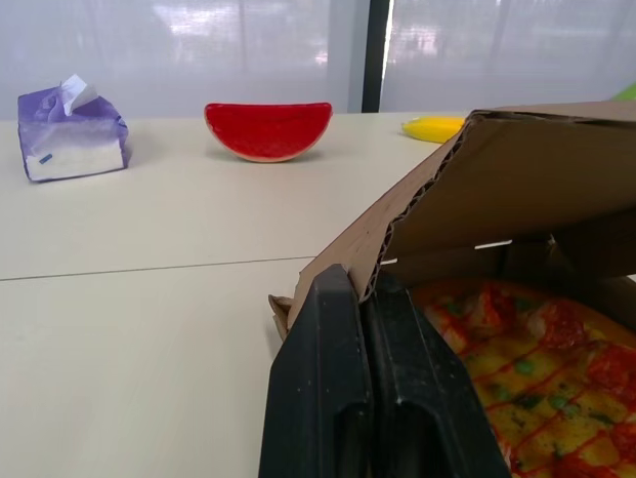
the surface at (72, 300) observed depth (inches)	10.4
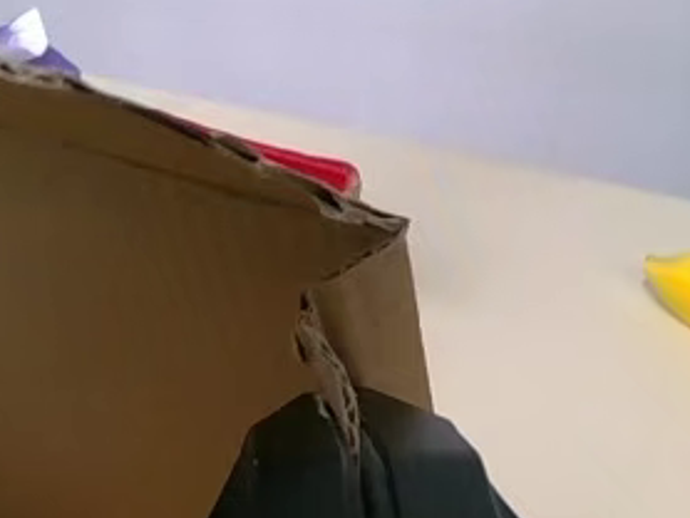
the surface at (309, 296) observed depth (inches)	3.5
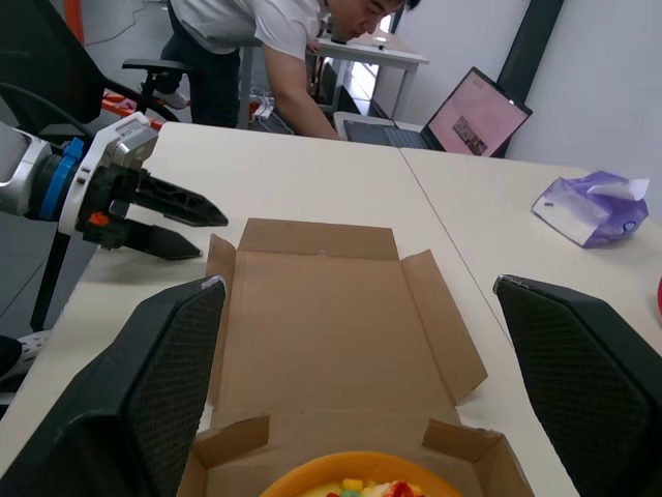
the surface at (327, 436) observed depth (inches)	10.8
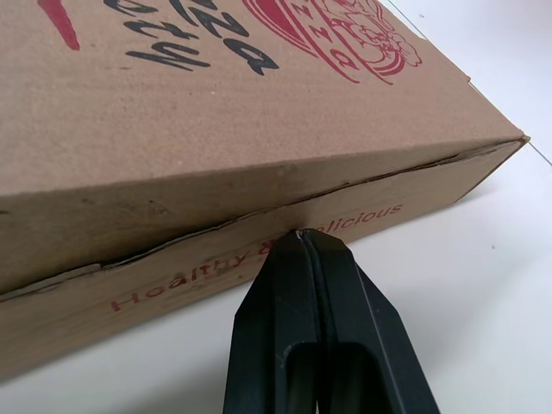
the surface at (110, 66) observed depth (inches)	2.6
